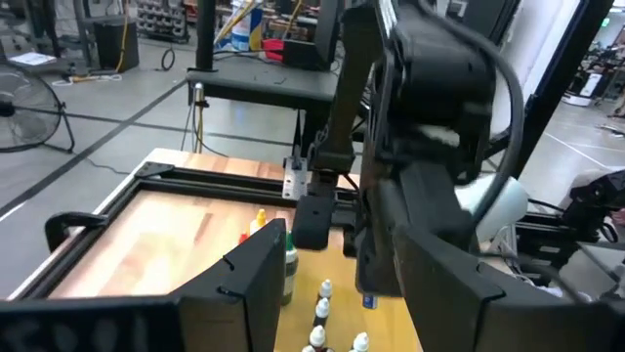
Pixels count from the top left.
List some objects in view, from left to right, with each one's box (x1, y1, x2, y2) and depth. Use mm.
- black floor fan: [0, 62, 75, 154], 2084 mm
- red plastic object: [263, 39, 284, 63], 1172 mm

